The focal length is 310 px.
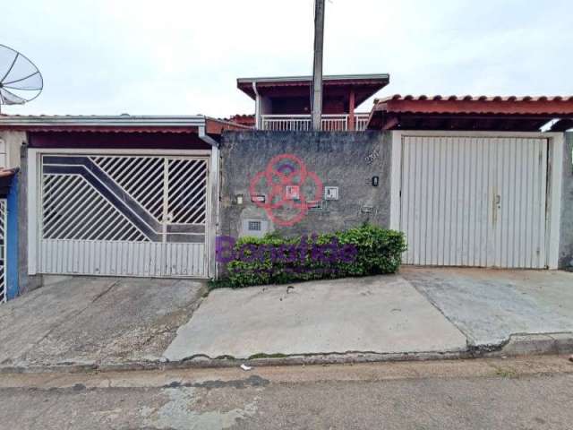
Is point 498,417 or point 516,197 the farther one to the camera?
point 516,197

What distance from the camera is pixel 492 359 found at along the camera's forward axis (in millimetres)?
2922

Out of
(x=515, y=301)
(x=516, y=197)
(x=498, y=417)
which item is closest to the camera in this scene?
(x=498, y=417)

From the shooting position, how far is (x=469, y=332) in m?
3.15

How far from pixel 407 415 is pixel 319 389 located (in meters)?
0.68

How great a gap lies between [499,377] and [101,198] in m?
6.13

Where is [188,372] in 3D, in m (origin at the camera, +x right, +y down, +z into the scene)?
(-0.93, 1.50, 2.94)

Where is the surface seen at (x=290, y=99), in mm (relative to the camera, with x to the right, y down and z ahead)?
(180, -5134, 13758)

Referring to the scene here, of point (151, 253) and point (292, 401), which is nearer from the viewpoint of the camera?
point (292, 401)

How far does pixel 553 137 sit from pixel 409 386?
5.09m

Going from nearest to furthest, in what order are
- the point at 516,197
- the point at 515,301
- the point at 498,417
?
1. the point at 498,417
2. the point at 515,301
3. the point at 516,197

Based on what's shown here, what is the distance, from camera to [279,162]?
17.2ft

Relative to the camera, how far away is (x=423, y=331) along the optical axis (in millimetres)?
3209

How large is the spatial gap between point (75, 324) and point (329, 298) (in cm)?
328

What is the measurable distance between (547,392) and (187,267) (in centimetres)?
487

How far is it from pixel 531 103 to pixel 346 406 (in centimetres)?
473

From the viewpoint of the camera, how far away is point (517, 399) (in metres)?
2.32

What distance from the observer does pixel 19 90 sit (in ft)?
19.9

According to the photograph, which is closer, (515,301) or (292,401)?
(292,401)

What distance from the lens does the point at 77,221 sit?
557 centimetres

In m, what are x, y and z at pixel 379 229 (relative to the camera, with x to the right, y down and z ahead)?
(1.45, 0.23, 4.81)

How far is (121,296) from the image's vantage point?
4.71m

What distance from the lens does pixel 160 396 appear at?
2.55m
